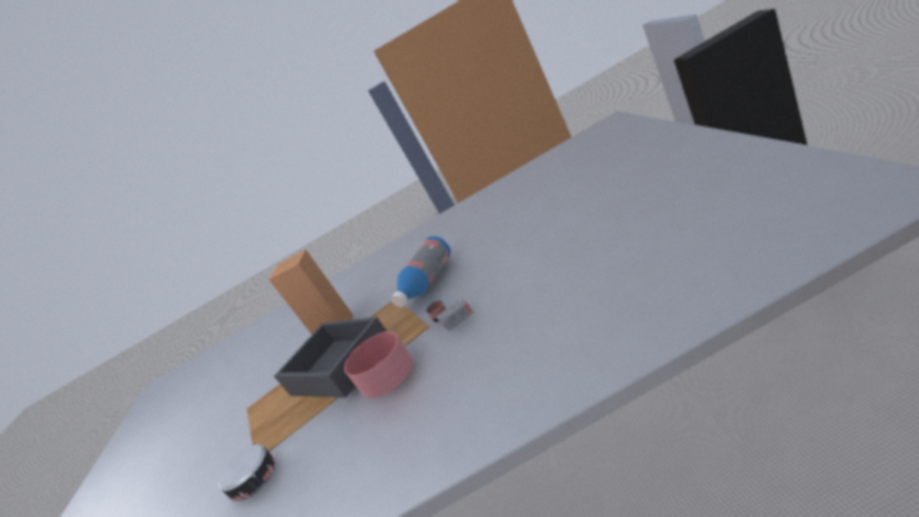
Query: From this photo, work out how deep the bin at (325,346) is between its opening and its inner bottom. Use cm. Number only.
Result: 4.5
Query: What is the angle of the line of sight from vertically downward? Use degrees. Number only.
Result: 67
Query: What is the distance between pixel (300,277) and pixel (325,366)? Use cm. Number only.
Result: 18.7
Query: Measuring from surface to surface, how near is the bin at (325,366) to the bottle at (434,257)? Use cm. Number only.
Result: 7.1
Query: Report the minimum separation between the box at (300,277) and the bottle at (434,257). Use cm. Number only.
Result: 13.3
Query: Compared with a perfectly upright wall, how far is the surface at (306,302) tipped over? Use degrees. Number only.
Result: 0
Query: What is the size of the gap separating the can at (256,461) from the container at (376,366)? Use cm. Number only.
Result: 17.1
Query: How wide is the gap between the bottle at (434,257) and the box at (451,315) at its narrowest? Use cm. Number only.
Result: 12.4
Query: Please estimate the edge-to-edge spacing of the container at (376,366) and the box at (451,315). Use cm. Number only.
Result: 7.9
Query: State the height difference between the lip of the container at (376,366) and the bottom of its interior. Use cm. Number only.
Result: 4.7
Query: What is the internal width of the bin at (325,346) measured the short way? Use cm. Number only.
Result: 13.4
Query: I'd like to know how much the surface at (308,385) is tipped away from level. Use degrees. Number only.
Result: 90
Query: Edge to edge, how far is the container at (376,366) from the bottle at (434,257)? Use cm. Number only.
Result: 12.9
